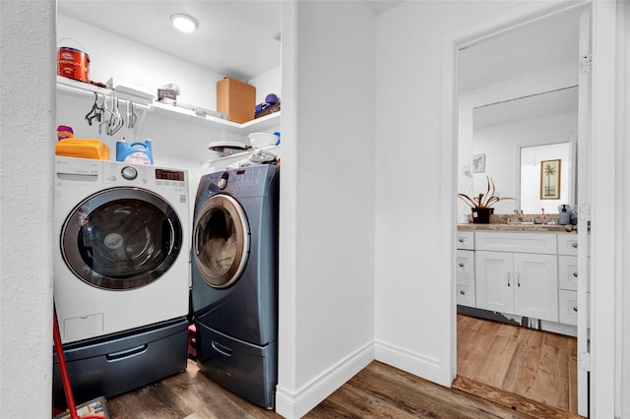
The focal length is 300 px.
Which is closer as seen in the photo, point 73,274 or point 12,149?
point 12,149

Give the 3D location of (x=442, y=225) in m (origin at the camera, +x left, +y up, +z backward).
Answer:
(-0.73, -0.09, -1.74)

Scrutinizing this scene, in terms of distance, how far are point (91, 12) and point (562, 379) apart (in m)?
3.87

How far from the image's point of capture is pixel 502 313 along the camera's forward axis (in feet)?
9.01

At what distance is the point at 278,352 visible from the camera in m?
1.50

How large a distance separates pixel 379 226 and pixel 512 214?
2.01 metres

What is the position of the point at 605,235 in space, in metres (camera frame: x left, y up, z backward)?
(-1.26, -0.11, -1.32)

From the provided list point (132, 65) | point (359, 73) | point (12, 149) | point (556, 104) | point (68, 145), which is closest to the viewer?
point (12, 149)

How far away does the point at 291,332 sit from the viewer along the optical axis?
142 cm

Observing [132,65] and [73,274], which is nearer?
[73,274]

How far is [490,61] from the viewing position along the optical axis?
9.19 ft

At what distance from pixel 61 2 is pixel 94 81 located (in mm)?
488

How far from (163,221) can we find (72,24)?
1706mm

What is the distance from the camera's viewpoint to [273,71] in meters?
2.93

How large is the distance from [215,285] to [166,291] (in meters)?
0.29

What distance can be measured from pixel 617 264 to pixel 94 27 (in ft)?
11.4

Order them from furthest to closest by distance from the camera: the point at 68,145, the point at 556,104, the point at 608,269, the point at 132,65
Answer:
1. the point at 556,104
2. the point at 132,65
3. the point at 68,145
4. the point at 608,269

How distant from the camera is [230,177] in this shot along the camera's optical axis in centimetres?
164

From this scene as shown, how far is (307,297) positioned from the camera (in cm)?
150

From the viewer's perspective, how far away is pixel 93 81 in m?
2.18

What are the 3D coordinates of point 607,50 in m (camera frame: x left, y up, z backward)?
(-1.27, 0.69, -1.32)

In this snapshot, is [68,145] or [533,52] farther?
[533,52]

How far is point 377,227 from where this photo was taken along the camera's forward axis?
2.04 metres
